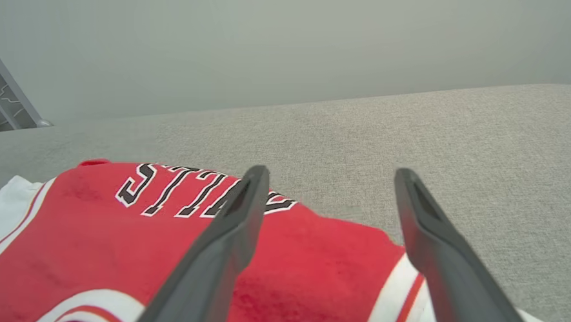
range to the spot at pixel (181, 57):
0.579 m
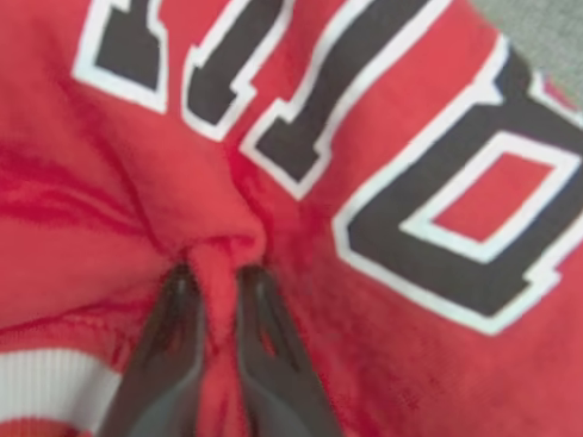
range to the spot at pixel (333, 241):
0.093 m
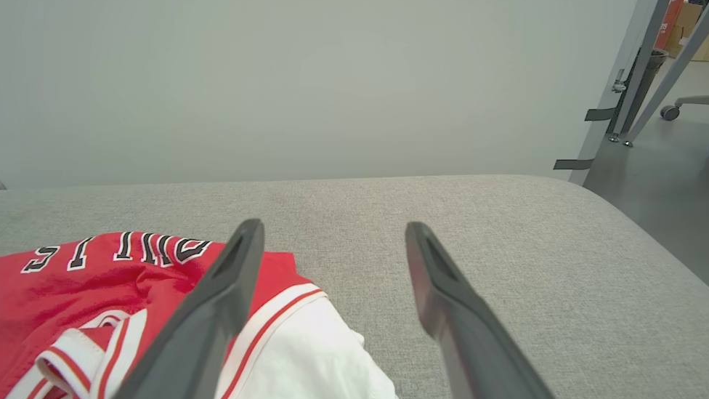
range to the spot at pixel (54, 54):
0.504 m
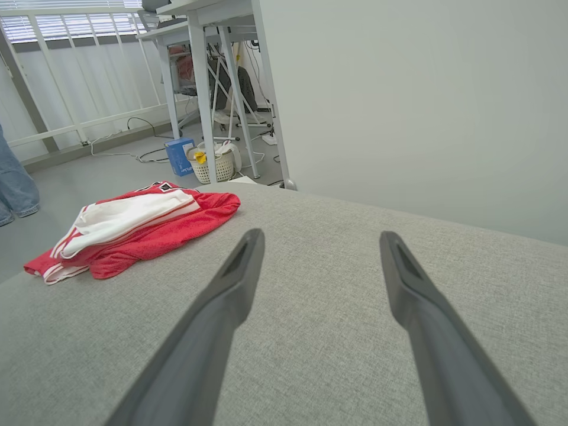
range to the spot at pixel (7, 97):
2.098 m
